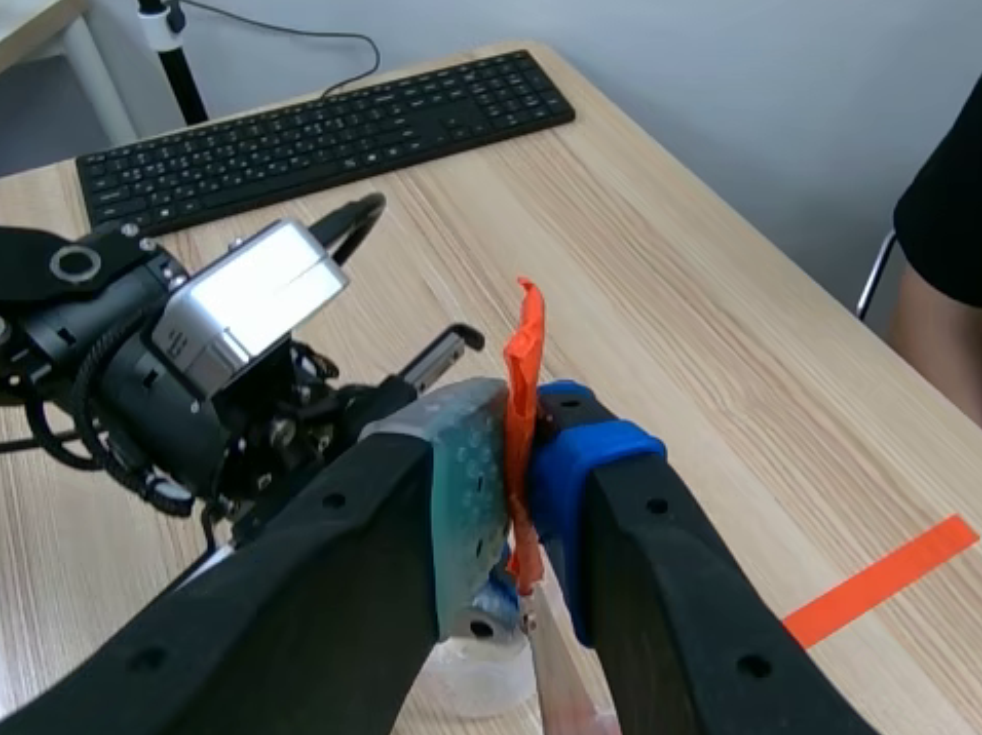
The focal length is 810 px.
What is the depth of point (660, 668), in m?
0.07
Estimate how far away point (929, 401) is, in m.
0.55
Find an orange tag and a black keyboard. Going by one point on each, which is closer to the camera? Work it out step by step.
Orange tag: at (524, 407), depth: about 12.2 cm
Black keyboard: at (204, 173), depth: about 67.3 cm
Comparison: 12.2 < 67.3
Closer: orange tag
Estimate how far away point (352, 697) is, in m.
0.09
